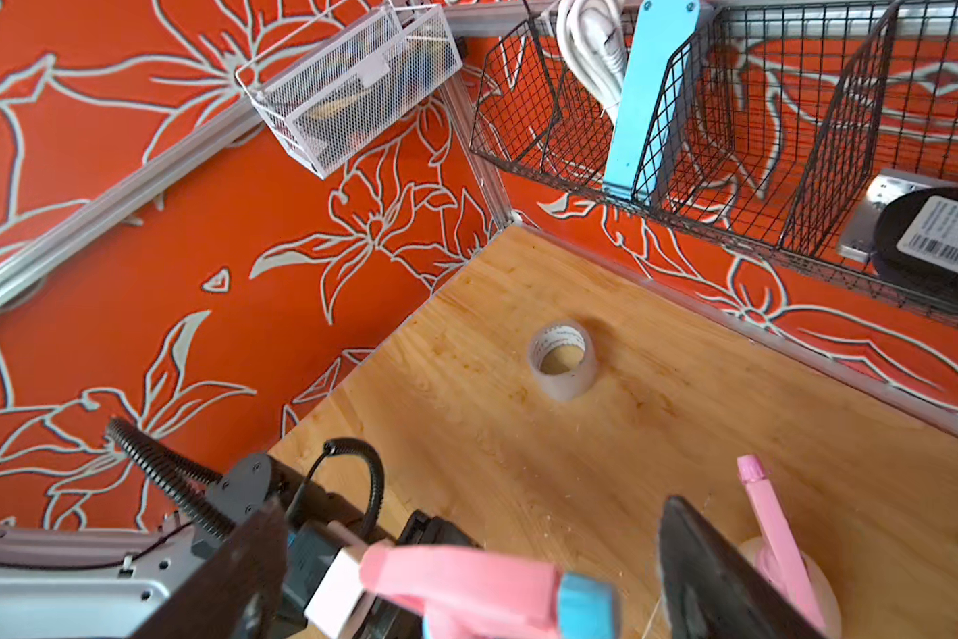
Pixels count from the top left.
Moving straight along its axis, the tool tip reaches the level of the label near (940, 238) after 19.0 cm.
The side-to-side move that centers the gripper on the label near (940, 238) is 27.9 cm right.
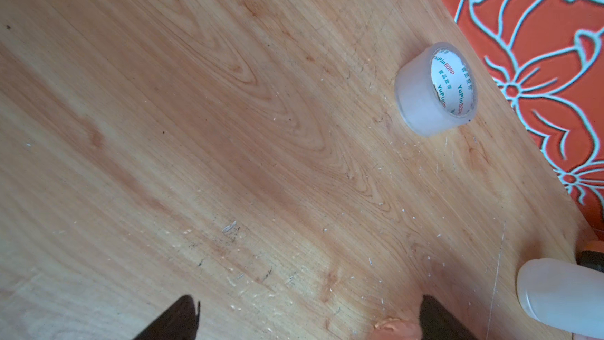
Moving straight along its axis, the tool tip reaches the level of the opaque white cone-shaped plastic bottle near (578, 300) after 12.9 cm.
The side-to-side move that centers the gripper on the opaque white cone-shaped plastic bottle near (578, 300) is 33.4 cm right.
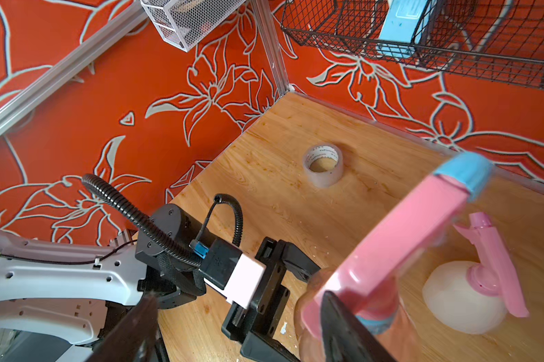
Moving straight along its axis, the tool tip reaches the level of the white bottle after 12.4 cm.
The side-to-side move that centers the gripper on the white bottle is 27.2 cm right.
